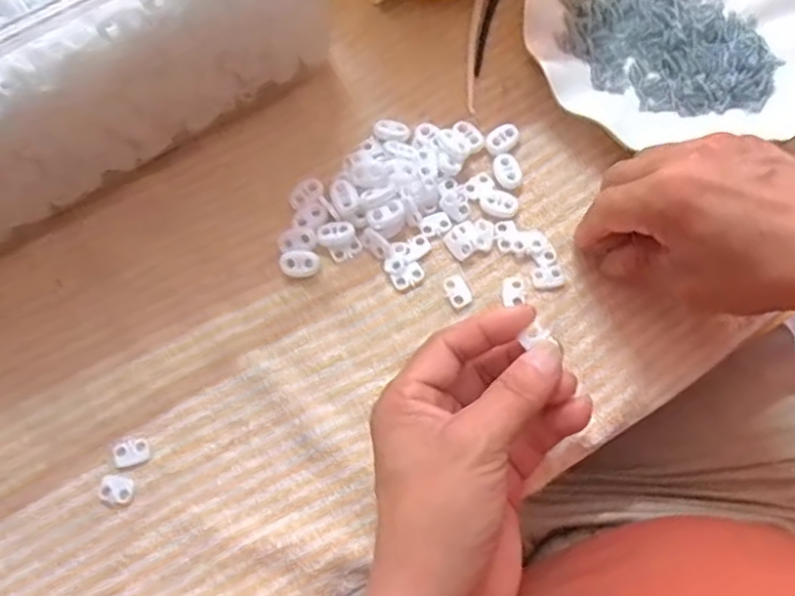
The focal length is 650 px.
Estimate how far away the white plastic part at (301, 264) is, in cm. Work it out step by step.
Edge pixels: (278, 263), (320, 263)
True size ~ 2.4 cm
Size in pixels = 320 - 278 = 42 px
Distance from the camera = focal length * true size / size in pixels = 650 * 2.4 / 42 = 37.1 cm
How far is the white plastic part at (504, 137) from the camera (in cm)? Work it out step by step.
Edge pixels: (485, 139), (519, 139)
True size ~ 2.1 cm
Size in pixels = 519 - 485 = 34 px
Distance from the camera = focal length * true size / size in pixels = 650 * 2.1 / 34 = 40.1 cm
